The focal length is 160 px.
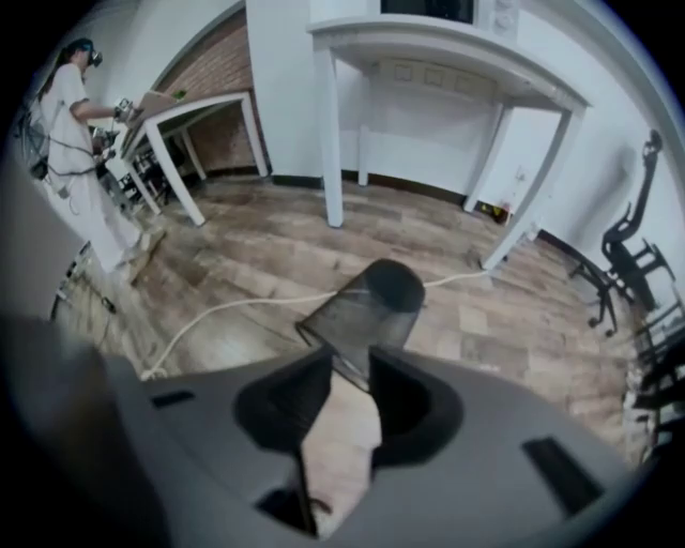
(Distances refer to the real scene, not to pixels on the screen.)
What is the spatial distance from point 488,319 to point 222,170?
2425 mm

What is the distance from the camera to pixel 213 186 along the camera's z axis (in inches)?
48.48

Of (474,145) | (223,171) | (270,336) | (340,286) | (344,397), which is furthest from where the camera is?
(223,171)

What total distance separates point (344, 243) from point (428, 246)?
0.384 m

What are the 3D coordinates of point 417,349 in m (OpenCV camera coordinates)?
(0.212, 0.237, 0.420)

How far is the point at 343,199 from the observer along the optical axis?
92.1cm

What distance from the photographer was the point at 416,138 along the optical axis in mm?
730

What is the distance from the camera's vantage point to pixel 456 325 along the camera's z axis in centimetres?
45.6

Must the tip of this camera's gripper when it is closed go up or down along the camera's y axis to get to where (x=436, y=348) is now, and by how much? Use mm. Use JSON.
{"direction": "down", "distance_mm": 187}

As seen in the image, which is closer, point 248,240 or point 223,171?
point 248,240

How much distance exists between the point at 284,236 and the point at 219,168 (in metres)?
1.565

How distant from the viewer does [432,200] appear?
37.20 inches

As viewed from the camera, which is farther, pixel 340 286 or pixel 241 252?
pixel 241 252

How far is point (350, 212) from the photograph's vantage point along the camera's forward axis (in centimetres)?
83.5

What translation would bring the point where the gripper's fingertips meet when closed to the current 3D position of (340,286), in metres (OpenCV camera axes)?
(-0.011, 0.007, 0.448)

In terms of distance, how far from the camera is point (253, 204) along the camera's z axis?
924mm

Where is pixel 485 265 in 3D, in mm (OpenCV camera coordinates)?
(617, -14, 579)

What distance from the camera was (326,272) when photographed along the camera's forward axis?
0.592 m

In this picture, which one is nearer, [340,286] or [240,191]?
[340,286]

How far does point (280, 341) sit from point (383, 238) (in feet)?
1.902

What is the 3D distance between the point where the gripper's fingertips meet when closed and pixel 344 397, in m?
0.360

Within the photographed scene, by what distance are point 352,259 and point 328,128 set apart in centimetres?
47.6

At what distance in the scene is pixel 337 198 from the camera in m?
0.642

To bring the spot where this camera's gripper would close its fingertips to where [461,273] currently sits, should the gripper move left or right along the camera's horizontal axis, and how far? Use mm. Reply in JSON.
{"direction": "right", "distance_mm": 491}

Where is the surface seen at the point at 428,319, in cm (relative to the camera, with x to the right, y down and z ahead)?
(26.9, 16.4, 47.5)

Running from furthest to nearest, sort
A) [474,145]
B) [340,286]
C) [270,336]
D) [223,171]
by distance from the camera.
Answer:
[223,171], [474,145], [340,286], [270,336]

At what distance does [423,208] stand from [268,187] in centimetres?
110.4
